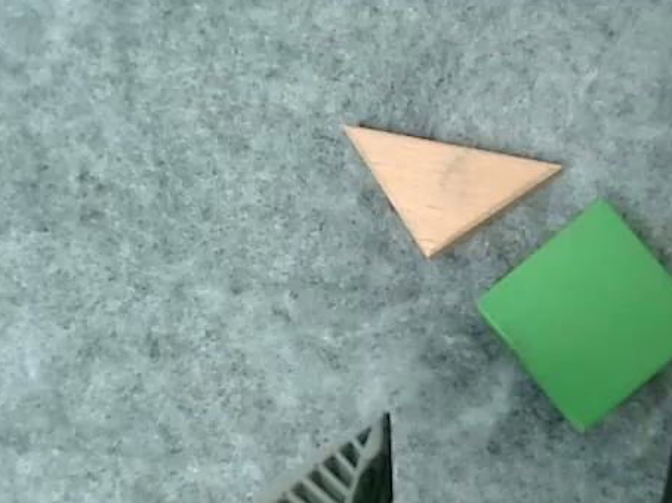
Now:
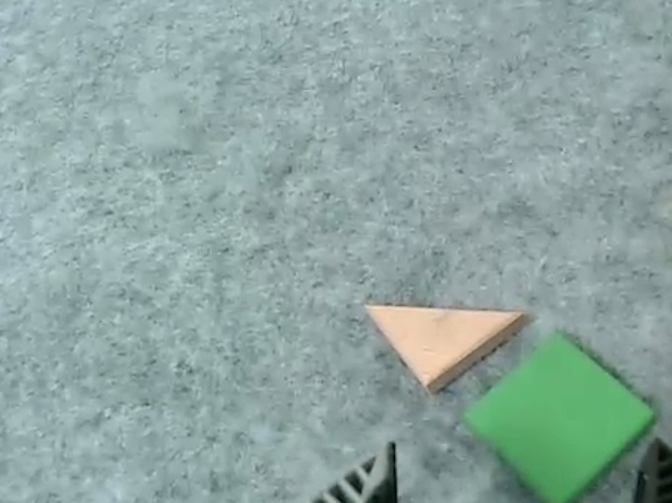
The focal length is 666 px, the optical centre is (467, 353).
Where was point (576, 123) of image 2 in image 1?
out of view
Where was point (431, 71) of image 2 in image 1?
out of view
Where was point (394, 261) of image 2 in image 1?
[382, 48]
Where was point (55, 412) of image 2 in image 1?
out of view
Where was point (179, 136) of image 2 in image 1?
out of view
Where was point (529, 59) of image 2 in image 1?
out of view
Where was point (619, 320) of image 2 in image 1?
out of view
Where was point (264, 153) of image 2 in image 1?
out of view
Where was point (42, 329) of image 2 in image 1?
out of view
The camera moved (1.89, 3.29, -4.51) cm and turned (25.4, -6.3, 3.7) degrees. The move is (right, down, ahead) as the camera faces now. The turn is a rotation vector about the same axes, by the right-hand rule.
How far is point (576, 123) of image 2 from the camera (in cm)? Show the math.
In image 1: out of view, so can't triangulate
Depth by eye ~ 21.6 cm
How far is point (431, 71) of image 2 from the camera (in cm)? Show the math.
In image 1: out of view, so can't triangulate
Depth by eye ~ 24.1 cm
